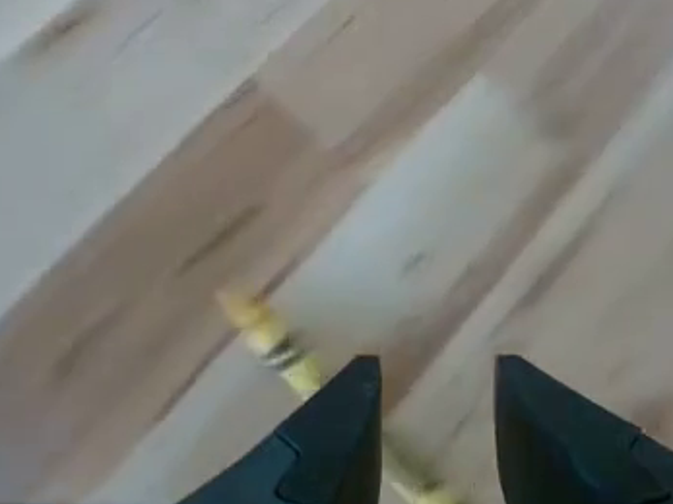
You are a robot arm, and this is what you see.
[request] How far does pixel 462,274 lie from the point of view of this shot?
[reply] 17 centimeters
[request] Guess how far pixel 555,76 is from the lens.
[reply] 19 centimeters
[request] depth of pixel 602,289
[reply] 18 centimeters
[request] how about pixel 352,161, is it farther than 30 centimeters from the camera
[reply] nope
